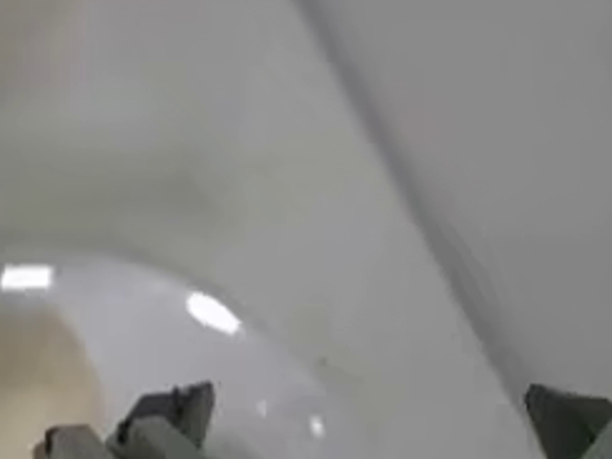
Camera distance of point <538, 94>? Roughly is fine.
Approx. 47 cm
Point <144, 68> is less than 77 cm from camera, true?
Yep
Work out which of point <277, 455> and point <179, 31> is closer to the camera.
Point <277, 455>
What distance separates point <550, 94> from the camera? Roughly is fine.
Approx. 46 cm
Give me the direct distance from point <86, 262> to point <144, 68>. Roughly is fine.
Approx. 13 cm
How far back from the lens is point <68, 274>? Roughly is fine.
Approx. 36 cm
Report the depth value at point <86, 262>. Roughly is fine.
Approx. 39 cm
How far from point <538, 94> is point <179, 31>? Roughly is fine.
Approx. 22 cm
